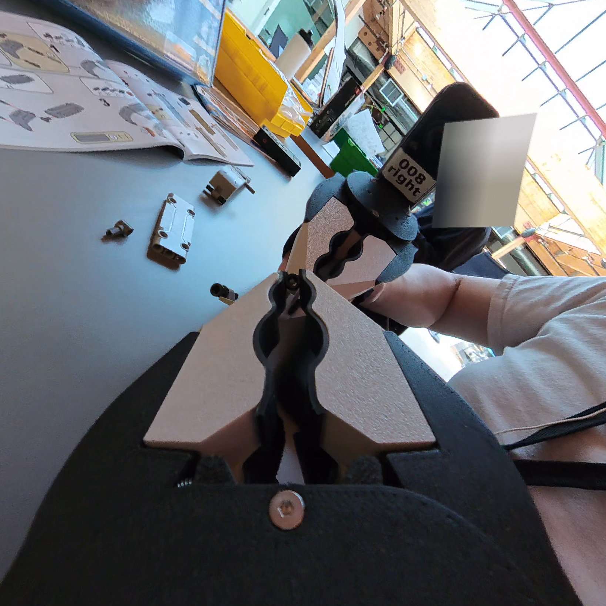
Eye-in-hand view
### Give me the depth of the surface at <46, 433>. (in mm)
About 103 mm from the camera.

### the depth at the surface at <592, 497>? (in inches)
Maybe 7.4 in.

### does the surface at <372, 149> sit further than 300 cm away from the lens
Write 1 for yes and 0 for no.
0

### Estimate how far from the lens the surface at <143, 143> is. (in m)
Maybe 0.242 m.

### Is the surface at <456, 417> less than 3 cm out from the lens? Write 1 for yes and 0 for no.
0

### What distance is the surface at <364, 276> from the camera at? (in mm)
It's about 191 mm away.

